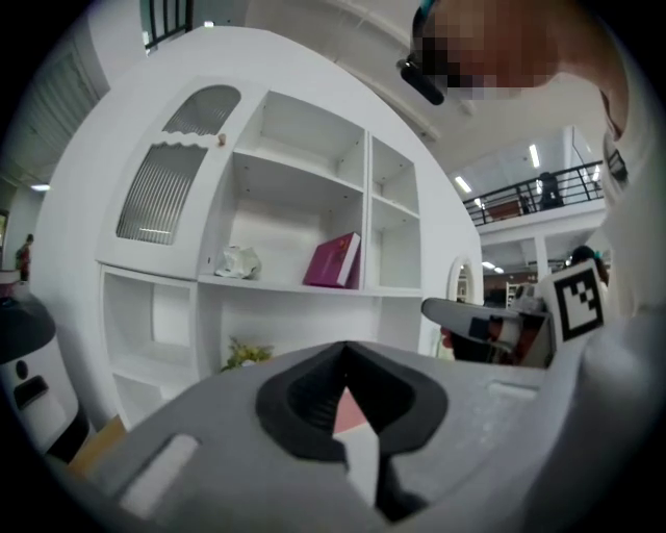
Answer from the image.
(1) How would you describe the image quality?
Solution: Slightly soft, with fisheye distortion and dark corners.
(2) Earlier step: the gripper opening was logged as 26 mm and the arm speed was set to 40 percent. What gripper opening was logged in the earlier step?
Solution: The gripper opening was logged as 26 mm.
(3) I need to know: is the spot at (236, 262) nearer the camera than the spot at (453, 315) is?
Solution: Nope.
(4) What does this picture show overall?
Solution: A wide-angle view from a gripper facing a white shelving unit with a few items on it, inside a large indoor space with a person close by.
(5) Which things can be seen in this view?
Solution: A white shelving cabinet, a magenta book, a crumpled pale object, some greenery, a black-and-white square marker, a railing and part of a person are in view.
